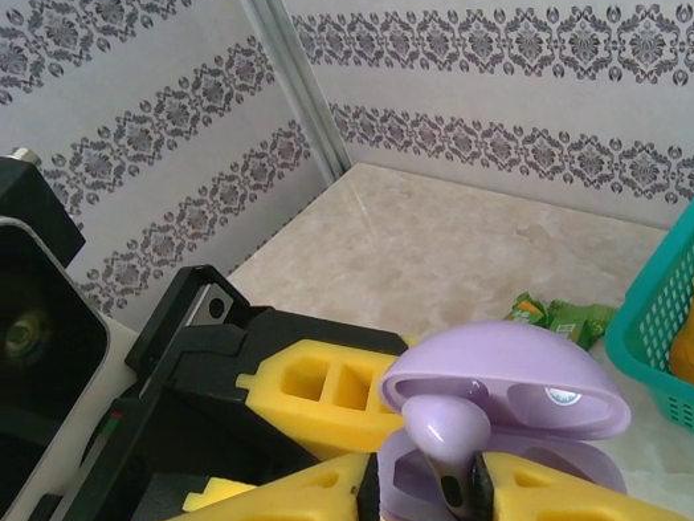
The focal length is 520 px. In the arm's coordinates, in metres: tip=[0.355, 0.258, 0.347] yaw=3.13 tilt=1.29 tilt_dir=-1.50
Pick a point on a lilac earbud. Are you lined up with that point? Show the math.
Lilac earbud: pixel (446, 430)
Going straight down, the gripper lands at: (433, 489)
Gap right in the picture ≈ 0.005 m
Gap up in the picture ≈ 0.006 m
Picture right, in the arm's axes = (cos(yaw), sin(yaw)) = (cos(3.13), sin(3.13)) = (-1.000, 0.012)
Picture up, in the arm's axes = (-sin(yaw), cos(yaw)) = (-0.012, -1.000)
Move = gap right × picture right + gap up × picture up = 0.005 × (-1.000, 0.012) + 0.006 × (-0.012, -1.000) = (-0.005, -0.006) m
Goal = tip + move = (0.355, 0.258) + (-0.005, -0.006) = (0.350, 0.252) m
Distance to move = √((-0.005)² + (-0.006)²) = 0.008 m
Lined up (within 0.02 m)? 0.008 < 0.02, so yes
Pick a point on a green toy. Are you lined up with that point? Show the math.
Green toy: pixel (556, 317)
Going straight down, the gripper lands at: (433, 489)
Gap right in the picture ≈ 0.050 m
Gap up in the picture ≈ 0.313 m
Picture right, in the arm's axes = (cos(yaw), sin(yaw)) = (cos(3.13), sin(3.13)) = (-1.000, 0.012)
Picture up, in the arm's axes = (-sin(yaw), cos(yaw)) = (-0.012, -1.000)
Move = gap right × picture right + gap up × picture up = 0.050 × (-1.000, 0.012) + 0.313 × (-0.012, -1.000) = (-0.054, -0.312) m
Goal = tip + move = (0.355, 0.258) + (-0.054, -0.312) = (0.301, -0.054) m
Distance to move = √((-0.054)² + (-0.312)²) = 0.317 m
Lined up (within 0.02 m)? 0.317 ≥ 0.02, so no
